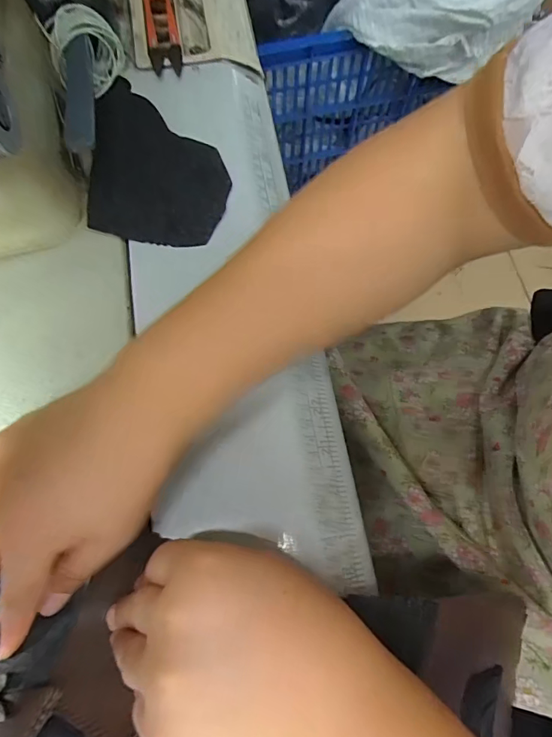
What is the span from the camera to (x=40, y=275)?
1.015 ft

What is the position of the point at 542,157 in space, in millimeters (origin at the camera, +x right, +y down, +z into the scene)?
(108, -85, 186)

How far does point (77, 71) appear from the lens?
31.3 centimetres

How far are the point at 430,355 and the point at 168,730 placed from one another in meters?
0.37

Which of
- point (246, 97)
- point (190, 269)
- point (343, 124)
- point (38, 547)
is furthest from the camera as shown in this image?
point (343, 124)

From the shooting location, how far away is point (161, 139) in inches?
13.34

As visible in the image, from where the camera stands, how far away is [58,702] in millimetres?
224

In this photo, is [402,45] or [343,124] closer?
[402,45]

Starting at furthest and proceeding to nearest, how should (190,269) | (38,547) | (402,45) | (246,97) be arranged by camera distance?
(402,45) > (246,97) > (190,269) > (38,547)

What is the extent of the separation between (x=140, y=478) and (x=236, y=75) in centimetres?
33.6

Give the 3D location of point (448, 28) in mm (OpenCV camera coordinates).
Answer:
(206, -407, 550)

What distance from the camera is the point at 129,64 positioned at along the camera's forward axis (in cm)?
36.8

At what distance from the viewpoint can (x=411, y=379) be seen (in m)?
0.44

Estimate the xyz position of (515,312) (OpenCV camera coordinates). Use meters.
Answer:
(0.230, -0.054, 0.441)

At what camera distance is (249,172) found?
346mm

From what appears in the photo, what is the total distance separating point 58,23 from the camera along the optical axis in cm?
32.0

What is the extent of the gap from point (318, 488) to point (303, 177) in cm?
67.2

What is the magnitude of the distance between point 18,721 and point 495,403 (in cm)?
37.7

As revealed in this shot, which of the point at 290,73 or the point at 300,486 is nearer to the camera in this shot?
the point at 300,486

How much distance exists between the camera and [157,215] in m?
0.32

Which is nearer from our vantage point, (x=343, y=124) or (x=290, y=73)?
(x=290, y=73)

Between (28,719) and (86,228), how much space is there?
0.28 m

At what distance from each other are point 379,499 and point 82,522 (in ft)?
0.97
